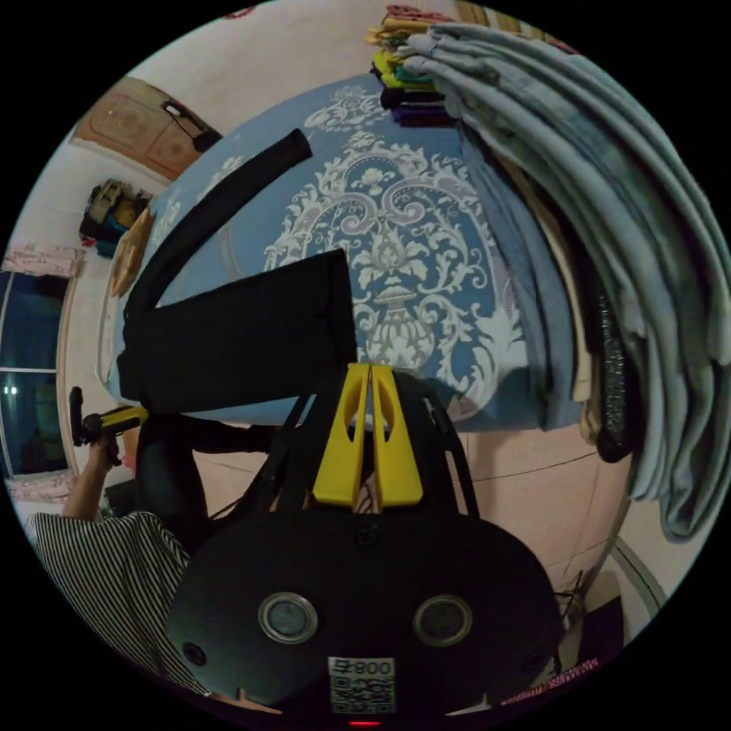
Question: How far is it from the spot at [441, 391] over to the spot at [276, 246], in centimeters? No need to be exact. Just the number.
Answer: 35

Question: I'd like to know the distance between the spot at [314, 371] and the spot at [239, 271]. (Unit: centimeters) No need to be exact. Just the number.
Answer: 26

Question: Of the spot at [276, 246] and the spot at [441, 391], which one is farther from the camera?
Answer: spot at [276, 246]

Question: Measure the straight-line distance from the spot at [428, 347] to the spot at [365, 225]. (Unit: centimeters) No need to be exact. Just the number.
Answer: 20

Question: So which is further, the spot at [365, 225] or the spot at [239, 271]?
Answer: spot at [239, 271]

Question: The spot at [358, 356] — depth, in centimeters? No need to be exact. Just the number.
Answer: 27

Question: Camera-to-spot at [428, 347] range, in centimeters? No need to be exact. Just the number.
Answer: 24

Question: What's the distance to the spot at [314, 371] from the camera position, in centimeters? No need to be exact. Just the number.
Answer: 28

